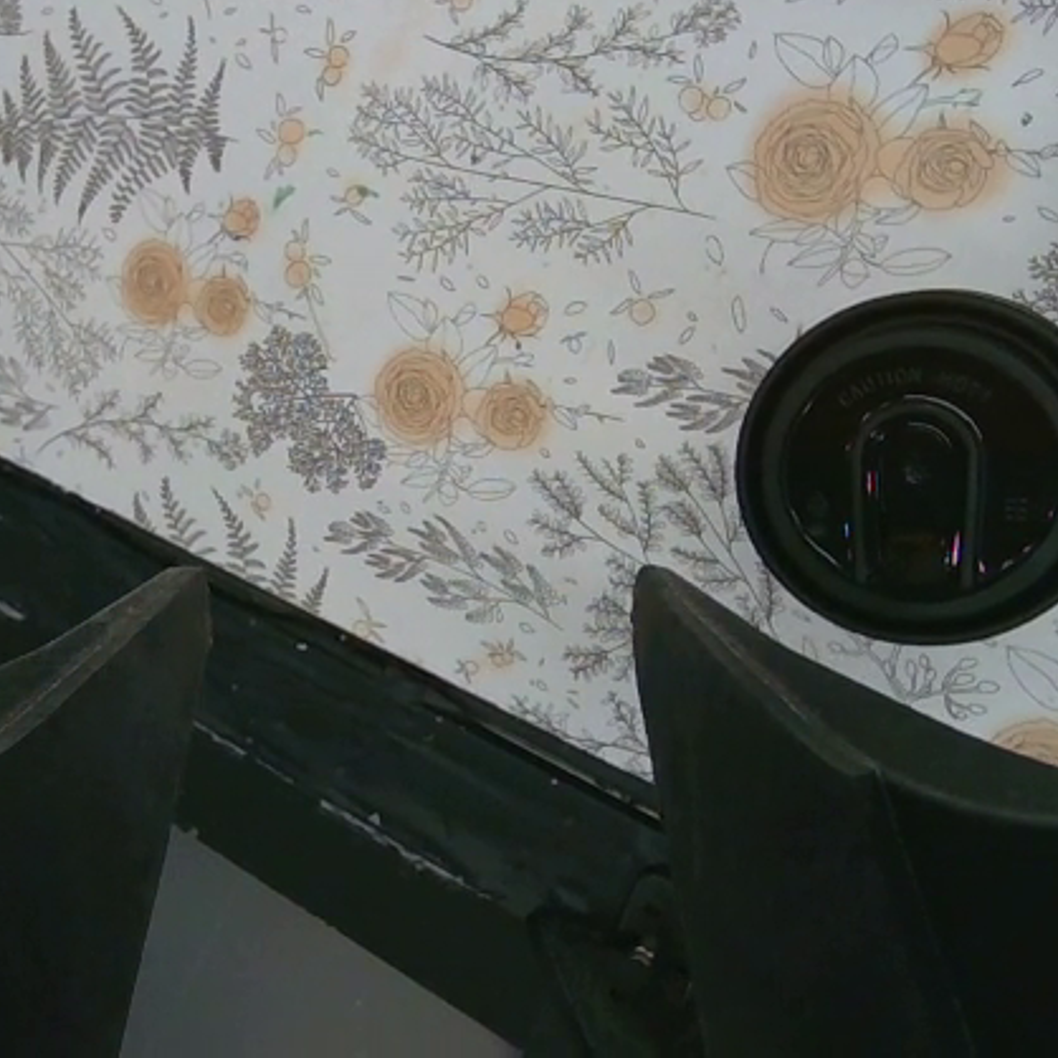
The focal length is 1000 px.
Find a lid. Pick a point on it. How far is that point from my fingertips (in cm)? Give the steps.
Where the fingertips would meet: at (416, 589), depth ≈ 14.9 cm
Lid: at (935, 456), depth ≈ 23.6 cm
Ahead = object depth - fingertip depth = 23.6 - 14.9 = 8.7 cm
Right of the fingertips ≈ 12.3 cm
Down from the fingertips ≈ -2.0 cm
Straight-line distance = sqrt(ahead^2 + right^2 + down^2) = sqrt(8.7^2 + 12.3^2 + (-2.0)^2) = 15.2 cm
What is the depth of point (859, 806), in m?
0.07
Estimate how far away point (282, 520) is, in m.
0.45
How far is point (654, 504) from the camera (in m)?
0.37
